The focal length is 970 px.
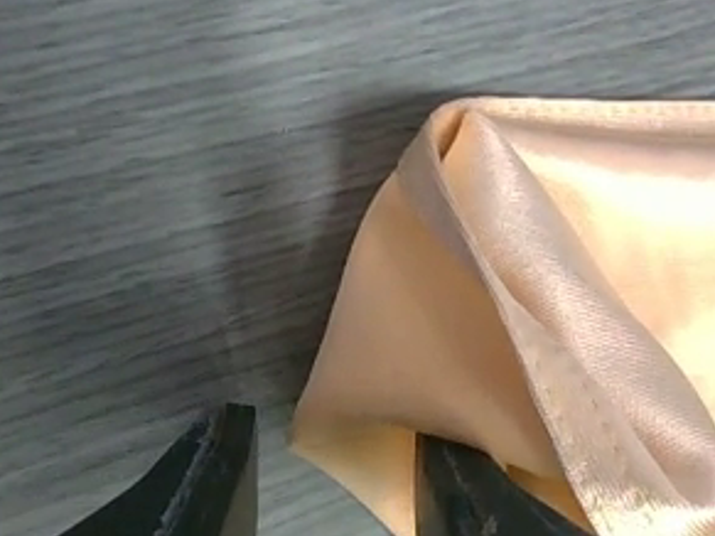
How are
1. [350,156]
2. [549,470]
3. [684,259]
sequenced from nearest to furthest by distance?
[549,470]
[350,156]
[684,259]

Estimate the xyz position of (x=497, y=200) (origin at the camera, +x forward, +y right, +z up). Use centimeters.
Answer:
(14.6, 2.1, 1.0)

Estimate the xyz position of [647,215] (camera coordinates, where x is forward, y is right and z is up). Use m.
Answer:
(0.166, 0.050, 0.009)

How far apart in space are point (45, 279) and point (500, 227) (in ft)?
0.220

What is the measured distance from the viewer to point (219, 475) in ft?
0.365

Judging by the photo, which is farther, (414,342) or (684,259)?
(684,259)

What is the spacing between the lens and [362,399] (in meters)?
0.143

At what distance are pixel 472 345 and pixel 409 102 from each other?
41 millimetres

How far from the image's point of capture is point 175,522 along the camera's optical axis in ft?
0.314

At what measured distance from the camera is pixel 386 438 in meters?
0.150

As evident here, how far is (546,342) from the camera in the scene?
0.453 feet

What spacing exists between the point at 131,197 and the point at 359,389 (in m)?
0.043

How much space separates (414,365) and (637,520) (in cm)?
3.7

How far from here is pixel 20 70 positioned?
0.421 ft

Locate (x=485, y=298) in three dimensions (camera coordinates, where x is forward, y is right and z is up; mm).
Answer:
(138, 18, -4)

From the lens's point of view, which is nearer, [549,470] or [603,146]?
[549,470]

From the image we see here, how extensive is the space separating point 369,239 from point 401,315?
0.045 feet

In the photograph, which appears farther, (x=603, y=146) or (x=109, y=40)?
(x=603, y=146)

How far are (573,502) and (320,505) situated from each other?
0.170 ft

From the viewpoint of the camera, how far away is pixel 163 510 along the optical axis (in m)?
0.099

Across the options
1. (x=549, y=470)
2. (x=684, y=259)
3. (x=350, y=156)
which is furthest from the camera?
(x=684, y=259)

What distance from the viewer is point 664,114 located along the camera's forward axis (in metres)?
0.170

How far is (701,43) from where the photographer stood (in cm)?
17.1
